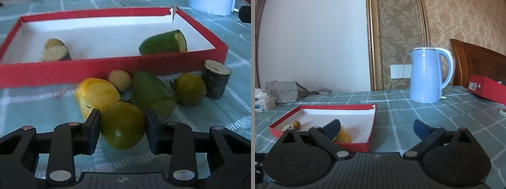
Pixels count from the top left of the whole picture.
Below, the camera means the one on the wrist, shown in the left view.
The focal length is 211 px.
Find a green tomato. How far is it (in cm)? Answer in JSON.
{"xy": [123, 124], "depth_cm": 12.9}
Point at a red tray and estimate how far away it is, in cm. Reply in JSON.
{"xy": [96, 67], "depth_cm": 23.7}
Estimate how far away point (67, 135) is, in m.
0.087
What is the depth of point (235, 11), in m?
0.605
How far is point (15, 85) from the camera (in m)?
0.227
